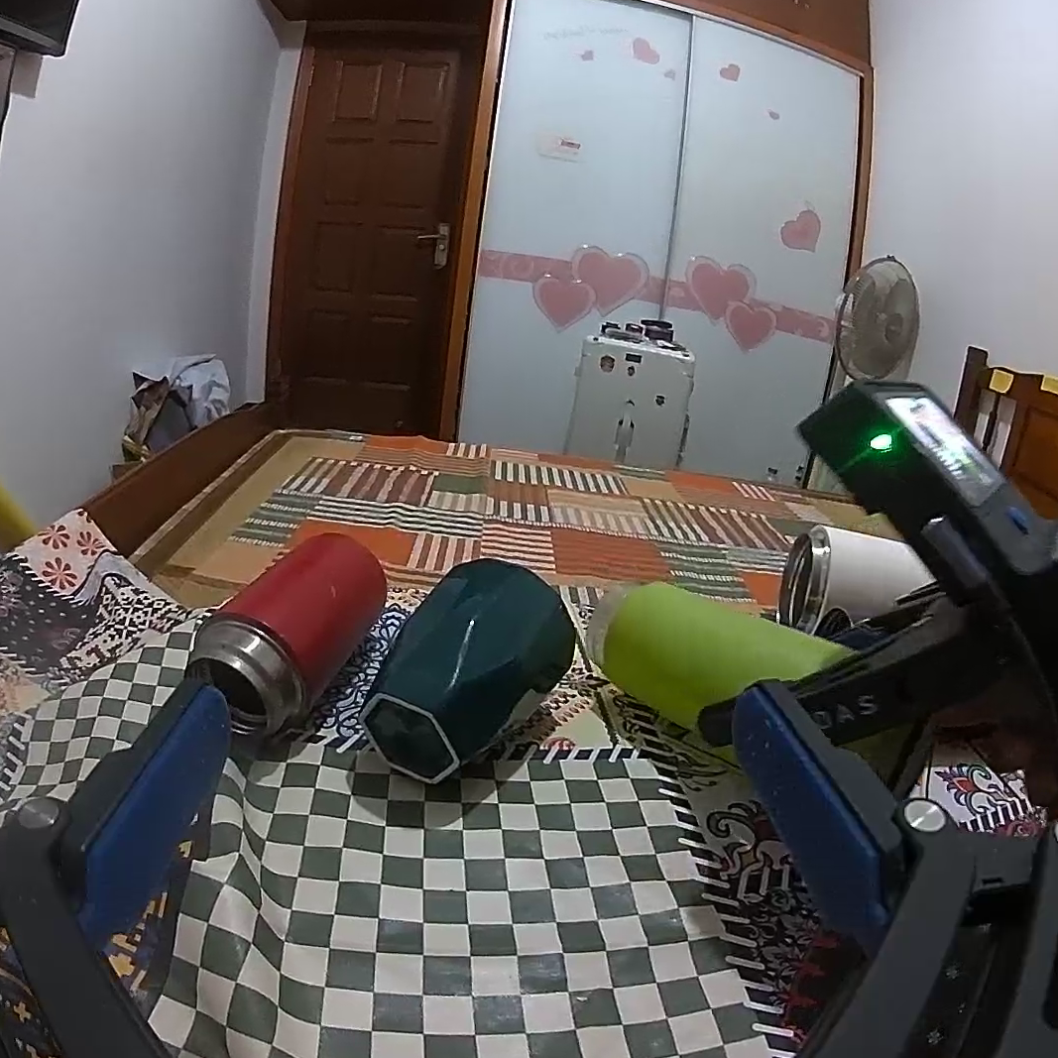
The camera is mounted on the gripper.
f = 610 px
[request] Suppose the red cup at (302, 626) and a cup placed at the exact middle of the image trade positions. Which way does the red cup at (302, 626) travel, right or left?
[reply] right
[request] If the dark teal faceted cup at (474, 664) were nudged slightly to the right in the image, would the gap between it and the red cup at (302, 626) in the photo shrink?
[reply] no
